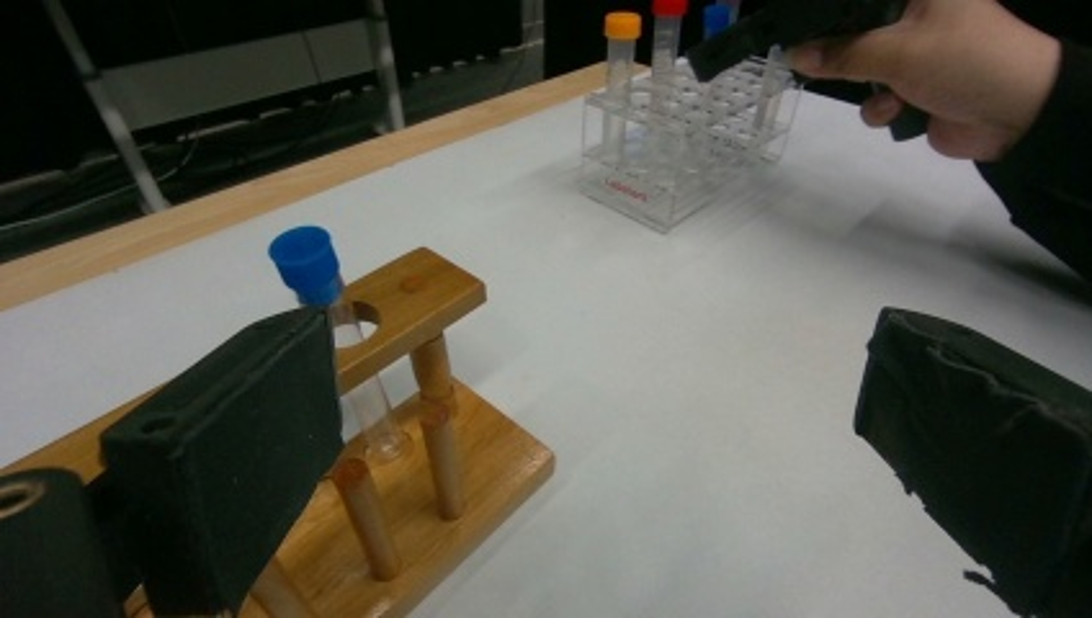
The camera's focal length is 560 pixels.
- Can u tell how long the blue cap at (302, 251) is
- 2.2 cm.
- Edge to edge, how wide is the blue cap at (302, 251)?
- Somewhere near 1.4 cm.
